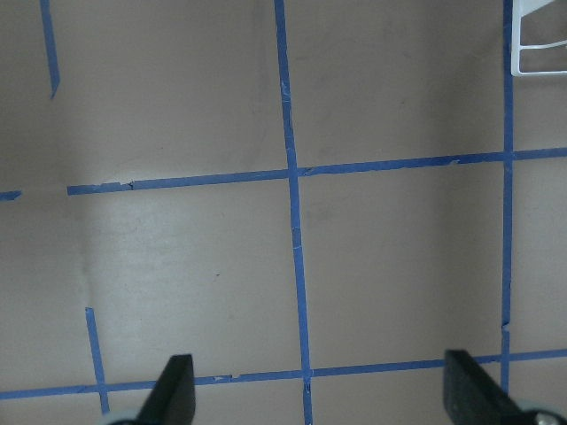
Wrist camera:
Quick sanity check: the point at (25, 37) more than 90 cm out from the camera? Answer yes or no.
no
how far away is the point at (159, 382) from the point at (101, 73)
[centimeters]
40.1 cm
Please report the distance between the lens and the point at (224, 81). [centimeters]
43.8 cm
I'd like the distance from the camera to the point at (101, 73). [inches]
17.2 in
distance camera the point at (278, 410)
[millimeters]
504 mm
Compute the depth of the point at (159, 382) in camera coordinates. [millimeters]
125 mm
